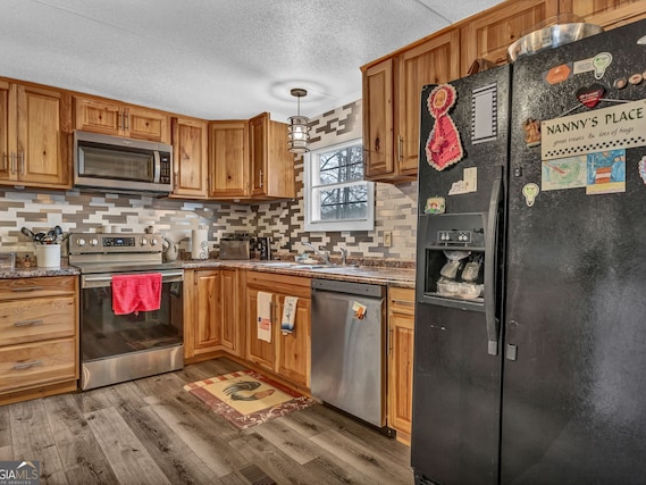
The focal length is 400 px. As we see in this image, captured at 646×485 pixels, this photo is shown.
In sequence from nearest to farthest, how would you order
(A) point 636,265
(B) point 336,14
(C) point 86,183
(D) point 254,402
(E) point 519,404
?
(A) point 636,265 → (E) point 519,404 → (B) point 336,14 → (D) point 254,402 → (C) point 86,183

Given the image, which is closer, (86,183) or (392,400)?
(392,400)

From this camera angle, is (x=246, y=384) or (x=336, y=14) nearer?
(x=336, y=14)

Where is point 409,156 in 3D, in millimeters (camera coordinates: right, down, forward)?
(544, -542, 2525)

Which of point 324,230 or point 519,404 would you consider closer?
point 519,404

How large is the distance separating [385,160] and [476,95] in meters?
1.05

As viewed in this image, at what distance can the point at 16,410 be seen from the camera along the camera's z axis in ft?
8.81

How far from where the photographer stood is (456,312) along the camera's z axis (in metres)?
1.69

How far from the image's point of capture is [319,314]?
8.65ft

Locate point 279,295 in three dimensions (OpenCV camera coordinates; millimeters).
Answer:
(-320, 398, 3014)

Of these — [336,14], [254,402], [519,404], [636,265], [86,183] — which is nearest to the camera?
[636,265]

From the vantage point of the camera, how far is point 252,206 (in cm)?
467

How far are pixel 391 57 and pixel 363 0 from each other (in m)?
0.59

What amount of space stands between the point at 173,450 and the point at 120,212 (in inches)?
96.8

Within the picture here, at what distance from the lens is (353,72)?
2.95 meters

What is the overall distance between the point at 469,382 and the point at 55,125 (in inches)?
139

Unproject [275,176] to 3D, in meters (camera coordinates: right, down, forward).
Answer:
(-0.47, -0.65, 3.97)

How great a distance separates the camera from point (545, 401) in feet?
4.57

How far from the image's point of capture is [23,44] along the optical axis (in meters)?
2.56

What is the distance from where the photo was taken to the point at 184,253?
4.22 m

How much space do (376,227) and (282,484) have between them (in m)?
1.93

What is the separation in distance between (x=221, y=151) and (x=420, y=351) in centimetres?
307

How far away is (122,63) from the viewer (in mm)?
2824
